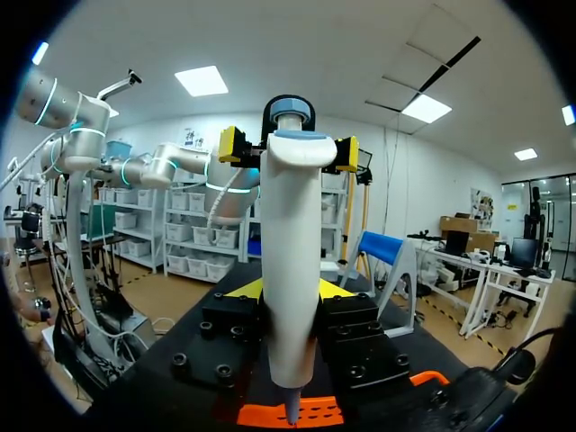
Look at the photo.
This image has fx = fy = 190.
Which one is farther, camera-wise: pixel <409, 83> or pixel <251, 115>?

Pixel <251, 115>

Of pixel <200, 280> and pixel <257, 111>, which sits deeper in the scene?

Pixel <257, 111>

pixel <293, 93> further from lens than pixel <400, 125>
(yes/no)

No

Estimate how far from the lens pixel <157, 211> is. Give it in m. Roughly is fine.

2.3 m

